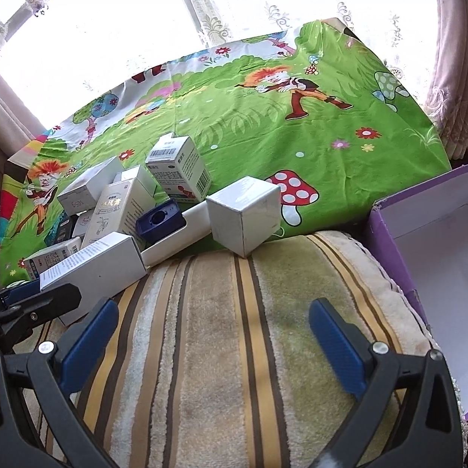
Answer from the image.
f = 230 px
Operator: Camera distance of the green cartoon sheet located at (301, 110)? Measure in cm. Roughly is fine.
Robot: About 30 cm.
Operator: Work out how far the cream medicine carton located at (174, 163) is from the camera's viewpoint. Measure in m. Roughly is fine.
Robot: About 0.21 m.
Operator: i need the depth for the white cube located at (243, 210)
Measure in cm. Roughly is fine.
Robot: About 14 cm.
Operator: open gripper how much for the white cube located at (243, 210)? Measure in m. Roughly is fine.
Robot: About 0.06 m.
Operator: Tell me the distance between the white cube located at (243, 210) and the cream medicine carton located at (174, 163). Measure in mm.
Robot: About 98 mm.
